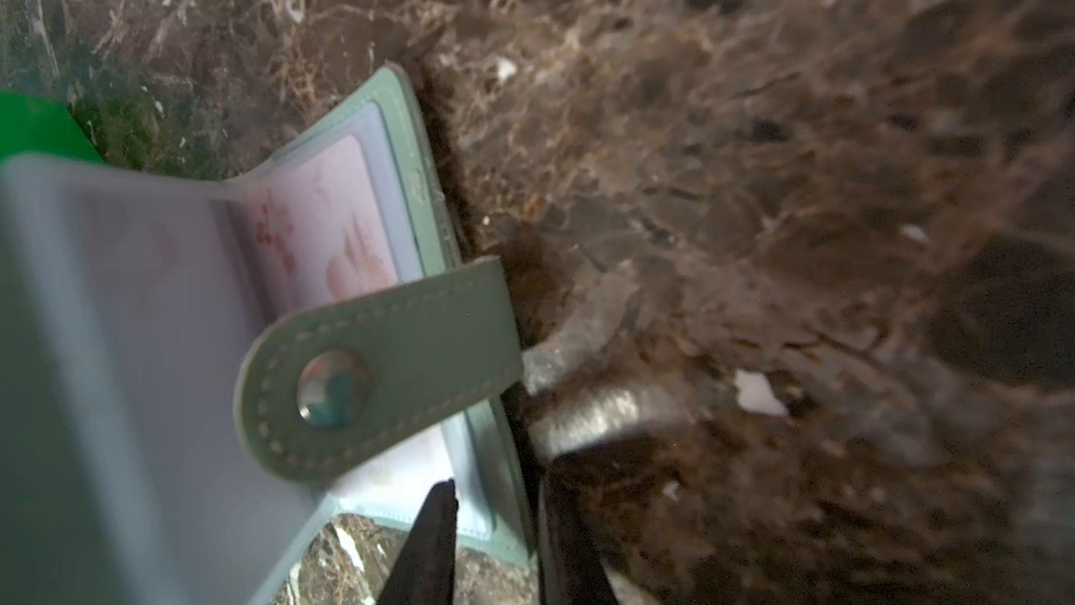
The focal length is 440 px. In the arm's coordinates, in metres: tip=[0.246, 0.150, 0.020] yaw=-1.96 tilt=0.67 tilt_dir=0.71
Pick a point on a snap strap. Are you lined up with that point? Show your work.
Snap strap: pixel (378, 370)
Going straight down, the gripper lands at: (501, 491)
Error right in the image ≈ -0.003 m
Error up in the image ≈ 0.037 m
Image right, in the arm's axes = (cos(yaw), sin(yaw)) = (cos(-1.96), sin(-1.96)) = (-0.379, -0.925)
Image up, in the arm's axes = (-sin(yaw), cos(yaw)) = (0.925, -0.379)
Move = error right · image right + error up · image up = -0.003 · (-0.379, -0.925) + 0.037 · (0.925, -0.379) = (0.035, -0.011) m
New position = tip + move = (0.246, 0.150) + (0.035, -0.011) = (0.281, 0.139) m
Distance to move = √(0.035² + (-0.011)²) = 0.037 m
Lined up (within 0.02 m)? 0.037 ≥ 0.02, so no
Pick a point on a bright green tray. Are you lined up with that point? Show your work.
Bright green tray: pixel (5, 124)
Going straight down, the gripper lands at: (501, 491)
Error right in the image ≈ -0.244 m
Error up in the image ≈ 0.086 m
Image right, in the arm's axes = (cos(yaw), sin(yaw)) = (cos(-1.96), sin(-1.96)) = (-0.379, -0.925)
Image up, in the arm's axes = (-sin(yaw), cos(yaw)) = (0.925, -0.379)
Move = error right · image right + error up · image up = -0.244 · (-0.379, -0.925) + 0.086 · (0.925, -0.379) = (0.172, 0.193) m
New position = tip + move = (0.246, 0.150) + (0.172, 0.193) = (0.418, 0.343) m
Distance to move = √(0.172² + 0.193²) = 0.259 m
Lined up (within 0.02 m)? 0.259 ≥ 0.02, so no
